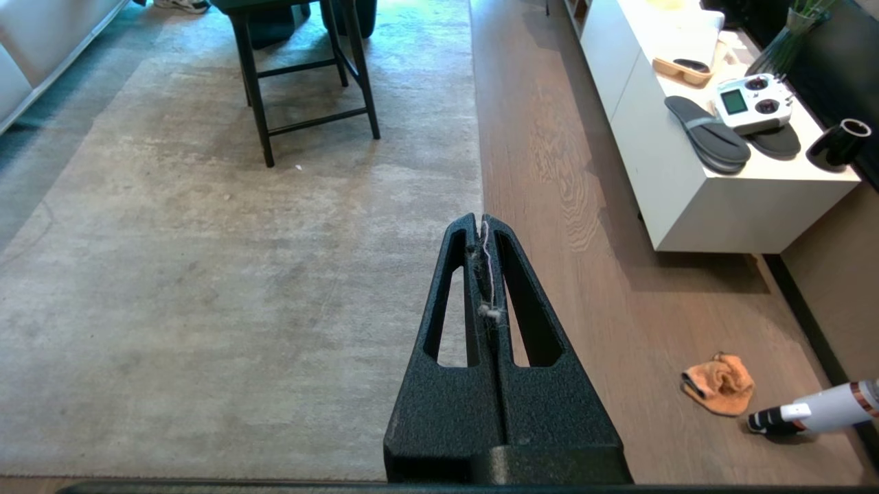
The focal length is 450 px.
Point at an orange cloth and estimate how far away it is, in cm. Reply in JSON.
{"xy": [718, 383], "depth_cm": 112.3}
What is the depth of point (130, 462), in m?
1.00
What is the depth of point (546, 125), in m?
1.79
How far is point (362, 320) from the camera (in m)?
1.23
